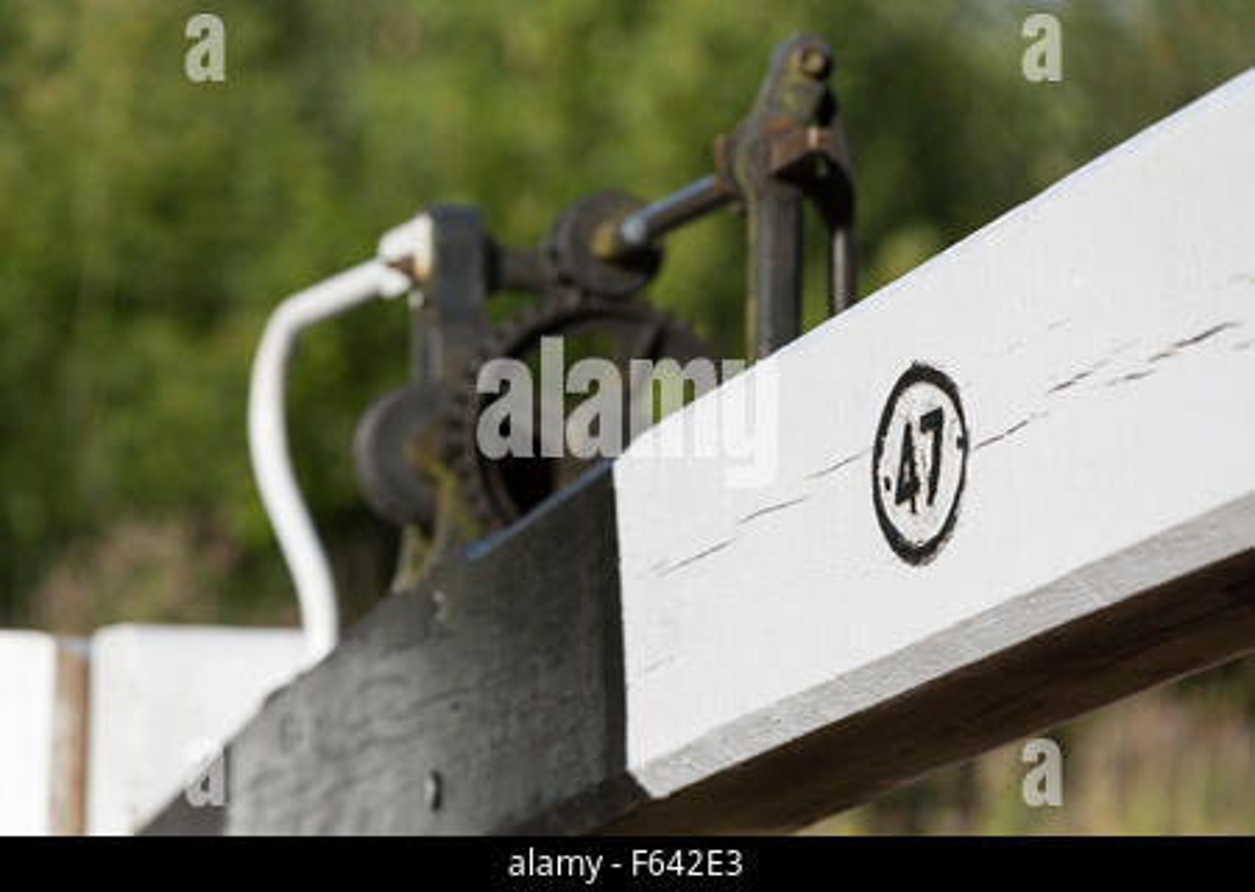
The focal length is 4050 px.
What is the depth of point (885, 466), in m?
3.67
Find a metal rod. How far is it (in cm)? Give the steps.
Pixel: (670, 213)
Edge pixels: (612, 252), (720, 188)
Apparent span = sqrt((720 - 612)**2 + (252 - 188)**2) = 126 px
Actual span ~ 15.1 cm
Depth = focal length * actual span / apparent span = 4050 * 15.1 / 126 = 485.4 cm
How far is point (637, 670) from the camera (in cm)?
406.0
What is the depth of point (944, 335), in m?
3.59
